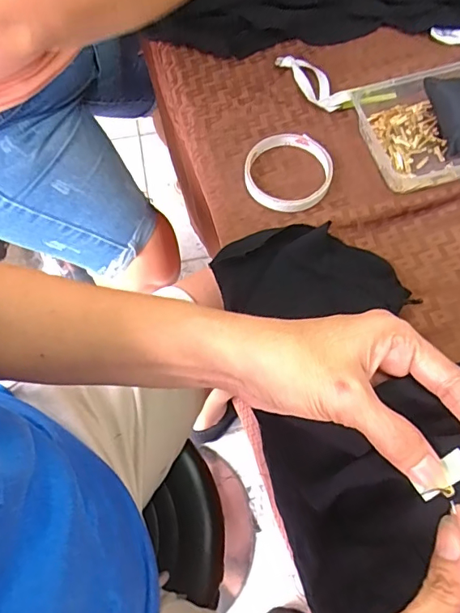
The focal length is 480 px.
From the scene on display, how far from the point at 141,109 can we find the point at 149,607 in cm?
77.1

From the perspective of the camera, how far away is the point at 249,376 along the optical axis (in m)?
0.247

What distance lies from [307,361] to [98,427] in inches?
12.32

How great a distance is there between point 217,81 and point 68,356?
367 mm

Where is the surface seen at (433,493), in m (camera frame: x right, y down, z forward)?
(0.099, 0.091, 0.234)

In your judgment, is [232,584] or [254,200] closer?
[254,200]

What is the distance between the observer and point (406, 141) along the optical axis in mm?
485

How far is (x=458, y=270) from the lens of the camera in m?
0.448

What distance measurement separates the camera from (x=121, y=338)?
0.280 m

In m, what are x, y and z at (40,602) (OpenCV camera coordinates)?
(-0.107, 0.168, 0.272)

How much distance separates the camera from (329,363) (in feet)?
0.768

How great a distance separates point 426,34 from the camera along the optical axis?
1.778ft

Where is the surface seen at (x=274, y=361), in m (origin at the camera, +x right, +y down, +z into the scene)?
(0.022, 0.027, 0.238)

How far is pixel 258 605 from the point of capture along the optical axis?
2.941 feet

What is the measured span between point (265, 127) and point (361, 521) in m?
0.382

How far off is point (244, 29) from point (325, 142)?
17.1 cm

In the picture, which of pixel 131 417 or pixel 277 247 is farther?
pixel 131 417

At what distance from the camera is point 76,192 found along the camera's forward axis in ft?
2.163

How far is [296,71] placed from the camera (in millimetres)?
518

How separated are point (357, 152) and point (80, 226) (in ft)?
1.274

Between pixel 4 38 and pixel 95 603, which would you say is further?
pixel 4 38

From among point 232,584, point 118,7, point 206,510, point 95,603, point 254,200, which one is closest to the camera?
point 95,603

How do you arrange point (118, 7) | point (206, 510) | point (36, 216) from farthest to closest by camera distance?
point (36, 216), point (206, 510), point (118, 7)
